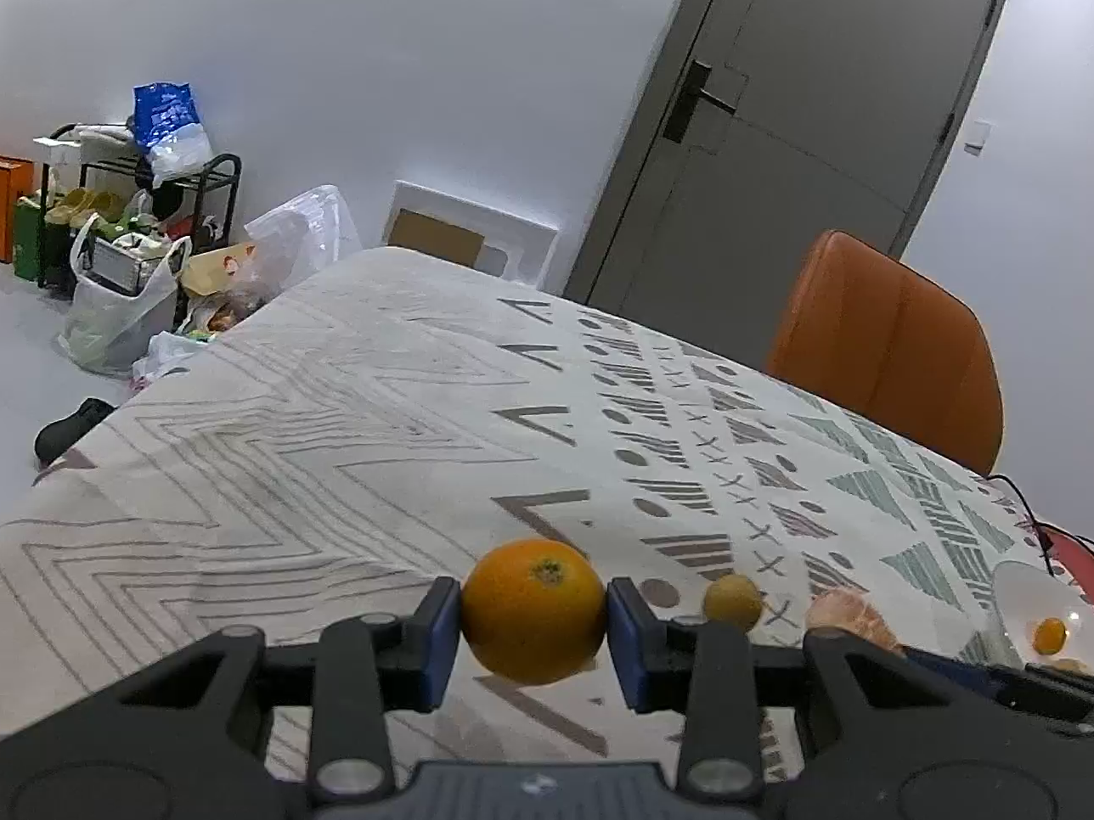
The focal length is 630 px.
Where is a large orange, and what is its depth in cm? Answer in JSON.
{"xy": [531, 597], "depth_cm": 12.7}
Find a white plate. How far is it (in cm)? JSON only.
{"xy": [1031, 597], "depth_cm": 31.9}
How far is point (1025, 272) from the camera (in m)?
1.100
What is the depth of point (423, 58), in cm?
141.8
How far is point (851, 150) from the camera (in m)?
1.487
